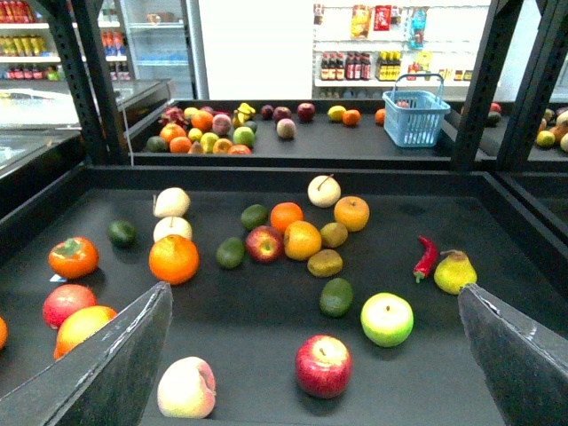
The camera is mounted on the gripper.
Distance of pixel 387,103 from the lens?
Around 157.8 centimeters.

Distance of pixel 310,323 from the lens?
Around 63.2 centimeters.

Distance of pixel 99,289 from the lens?
Around 70.8 centimeters.

